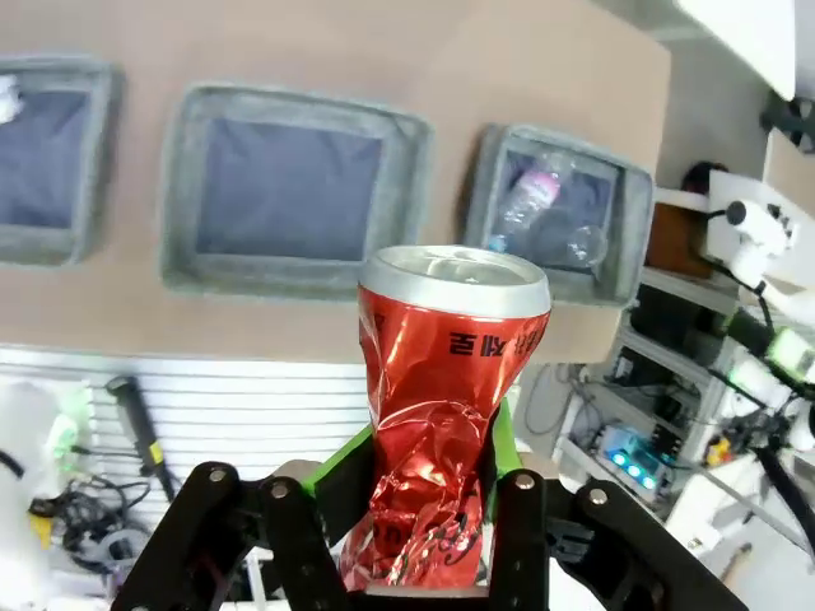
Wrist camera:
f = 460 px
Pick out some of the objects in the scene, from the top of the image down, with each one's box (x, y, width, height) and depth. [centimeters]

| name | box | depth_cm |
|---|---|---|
| gray fabric bin | [0, 57, 120, 209] | 39.7 |
| gray fabric bin | [162, 84, 270, 216] | 51.2 |
| gray fabric bin | [464, 125, 189, 182] | 68.3 |
| clear plastic bottle | [488, 151, 85, 101] | 57.8 |
| black handheld tool | [106, 377, 70, 125] | 63.6 |
| black cable bundle | [29, 475, 121, 100] | 66.3 |

